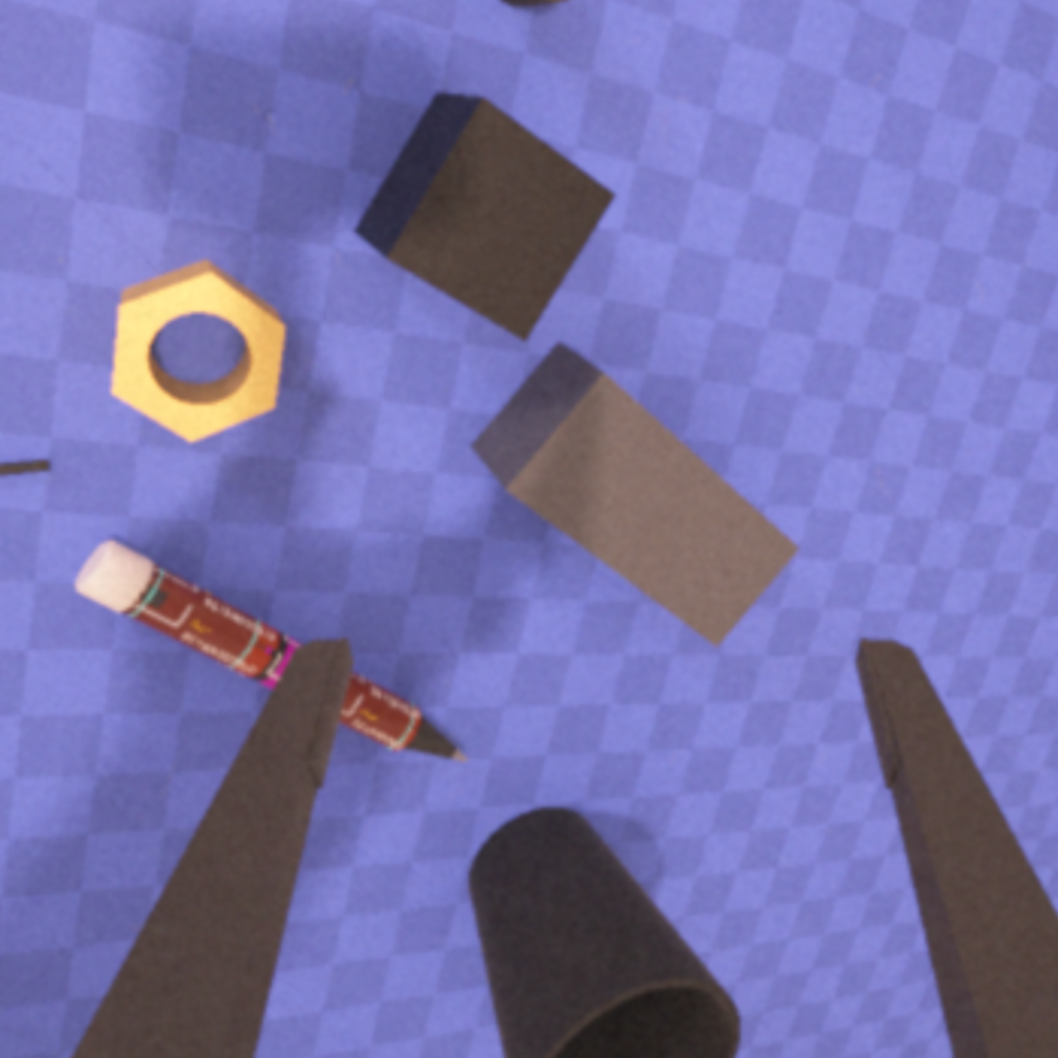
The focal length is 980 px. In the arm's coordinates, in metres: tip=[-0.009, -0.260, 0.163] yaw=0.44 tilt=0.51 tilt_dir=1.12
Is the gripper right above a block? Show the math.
Block: at (485, 210)
Where the gripper would land: (347, 315)
Offset right in the image: about 0.029 m
Offset up in the image: about 0.034 m
Image right, in the arm's axes = (cos(yaw), sin(yaw)) = (cos(0.44), sin(0.44)) = (0.905, 0.426)
Image up, in the arm's axes = (-sin(yaw), cos(yaw)) = (-0.426, 0.905)
Move = offset right * image right + offset up * image up = 0.029 * (0.905, 0.426) + 0.034 * (-0.426, 0.905) = (0.012, 0.043) m
New position = tip + move = (-0.009, -0.260) + (0.012, 0.043) = (0.003, -0.217) m
Distance to move = sqrt(0.012^2 + 0.043^2) = 0.045 m
Lined up (within 0.02 m)? 0.045 >= 0.02, so no
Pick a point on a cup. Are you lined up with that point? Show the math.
Cup: at (578, 965)
Where the gripper would land: (347, 315)
Offset right in the image: about 0.039 m
Offset up in the image: about -0.187 m
Image right, in the arm's axes = (cos(yaw), sin(yaw)) = (cos(0.44), sin(0.44)) = (0.905, 0.426)
Image up, in the arm's axes = (-sin(yaw), cos(yaw)) = (-0.426, 0.905)
Move = offset right * image right + offset up * image up = 0.039 * (0.905, 0.426) + (-0.187) * (-0.426, 0.905) = (0.115, -0.153) m
New position = tip + move = (-0.009, -0.260) + (0.115, -0.153) = (0.106, -0.413) m
Distance to move = sqrt(0.115^2 + (-0.153)^2) = 0.191 m
Lined up (within 0.02 m)? 0.191 >= 0.02, so no
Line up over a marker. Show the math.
Marker: at (246, 645)
Where the gripper would land: (347, 315)
Offset right in the image: about -0.039 m
Offset up in the image: about -0.091 m
Image right, in the arm's axes = (cos(yaw), sin(yaw)) = (cos(0.44), sin(0.44)) = (0.905, 0.426)
Image up, in the arm's axes = (-sin(yaw), cos(yaw)) = (-0.426, 0.905)
Move = offset right * image right + offset up * image up = -0.039 * (0.905, 0.426) + (-0.091) * (-0.426, 0.905) = (0.003, -0.099) m
New position = tip + move = (-0.009, -0.260) + (0.003, -0.099) = (-0.006, -0.359) m
Distance to move = sqrt(0.003^2 + (-0.099)^2) = 0.099 m
Lined up before the move (within 0.02 m)? 0.099 >= 0.02, so no
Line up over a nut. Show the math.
Nut: at (185, 397)
Where the gripper would land: (347, 315)
Offset right in the image: about -0.045 m
Offset up in the image: about -0.014 m
Image right, in the arm's axes = (cos(yaw), sin(yaw)) = (cos(0.44), sin(0.44)) = (0.905, 0.426)
Image up, in the arm's axes = (-sin(yaw), cos(yaw)) = (-0.426, 0.905)
Move = offset right * image right + offset up * image up = -0.045 * (0.905, 0.426) + (-0.014) * (-0.426, 0.905) = (-0.035, -0.032) m
New position = tip + move = (-0.009, -0.260) + (-0.035, -0.032) = (-0.044, -0.292) m
Distance to move = sqrt((-0.035)^2 + (-0.032)^2) = 0.047 m
Lined up before the move (within 0.02 m)? 0.047 >= 0.02, so no
